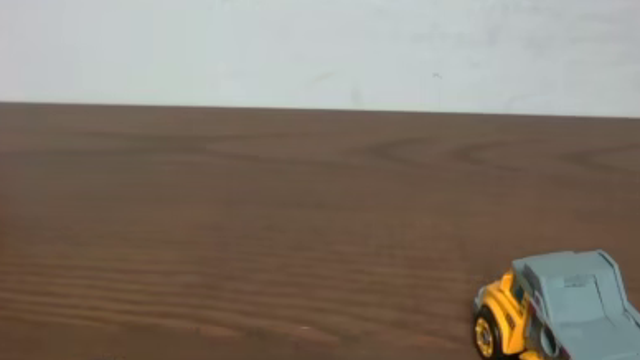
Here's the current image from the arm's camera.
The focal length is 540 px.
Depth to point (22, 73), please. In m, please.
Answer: ~0.683 m
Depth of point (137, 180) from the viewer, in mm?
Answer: ~513 mm
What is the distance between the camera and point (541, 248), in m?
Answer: ~0.384 m
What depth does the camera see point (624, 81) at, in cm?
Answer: ~55.0 cm
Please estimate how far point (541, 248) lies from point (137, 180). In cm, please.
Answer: ~36.0 cm
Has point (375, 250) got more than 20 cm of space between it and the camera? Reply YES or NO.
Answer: YES
